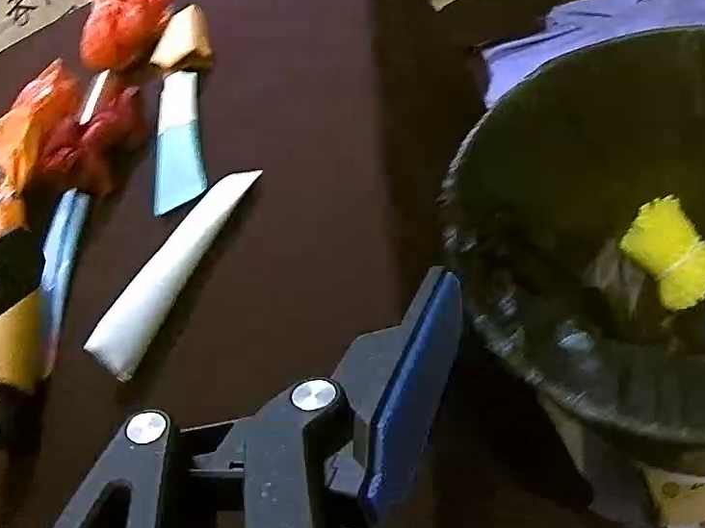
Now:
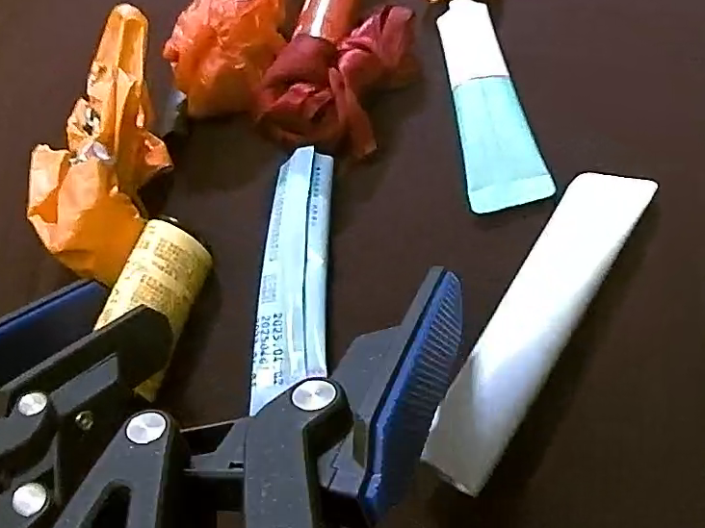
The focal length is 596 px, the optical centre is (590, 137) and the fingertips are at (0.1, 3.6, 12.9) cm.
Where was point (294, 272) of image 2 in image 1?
[55, 270]
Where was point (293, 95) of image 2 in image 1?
[58, 158]
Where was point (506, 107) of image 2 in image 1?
[188, 143]
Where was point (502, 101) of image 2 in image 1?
[187, 140]
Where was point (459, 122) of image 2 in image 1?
[158, 159]
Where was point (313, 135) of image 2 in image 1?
[74, 182]
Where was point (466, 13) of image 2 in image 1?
[178, 82]
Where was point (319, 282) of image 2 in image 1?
[64, 281]
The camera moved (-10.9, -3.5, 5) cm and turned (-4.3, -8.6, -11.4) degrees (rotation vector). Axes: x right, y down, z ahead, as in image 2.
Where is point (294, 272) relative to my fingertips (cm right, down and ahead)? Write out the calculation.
Match in image 1: (55, 270)
Lens distortion: large, but it has little effect on this depth
Corrected for the turn = (55, 270) rotated by (4.3, 8.6, 11.4) degrees = (192, 125)
Parallax in y = 125 - 272 = -147 px
Pixels from centre = 125 - 137 = -12 px
Depth = (focal length * move down - pixels from centre * move ahead) / parallax = (596 * (-3.5) - (-12) * 5) / (-147) = (-2086 - (-60)) / (-147) = -2026 / (-147) = 13.8 cm
Right of the camera ~ -7.7 cm
Down from the camera ~ 3.5 cm
Offset = (right, down, depth) - fingertips = (-7.7, 3.5, 13.8) - (0.1, 3.6, 12.9) = (-7.8, -0.1, 0.9) cm
Between the fingers? no
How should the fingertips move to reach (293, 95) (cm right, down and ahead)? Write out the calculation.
Match in image 1: (58, 158)
Lens distortion: too large to triangulate
Depth ~ 15.8 cm
Right of the camera ~ -8.7 cm
Down from the camera ~ -1.2 cm
Offset = (right, down, depth) - fingertips = (-8.7, -1.2, 15.8) - (0.1, 3.6, 12.9) = (-8.8, -4.8, 2.9) cm
Between the fingers? no
